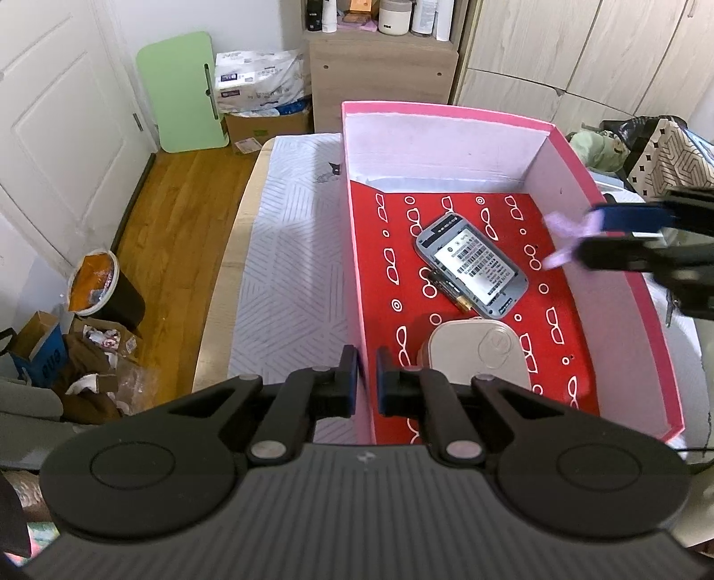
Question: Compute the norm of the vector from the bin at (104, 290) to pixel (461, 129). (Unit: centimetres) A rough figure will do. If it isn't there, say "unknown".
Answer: 102

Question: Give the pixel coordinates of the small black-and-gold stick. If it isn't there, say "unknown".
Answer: (448, 290)

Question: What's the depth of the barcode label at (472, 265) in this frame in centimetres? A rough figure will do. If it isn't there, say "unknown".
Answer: 27

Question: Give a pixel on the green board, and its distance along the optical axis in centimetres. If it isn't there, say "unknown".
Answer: (183, 93), 116cm

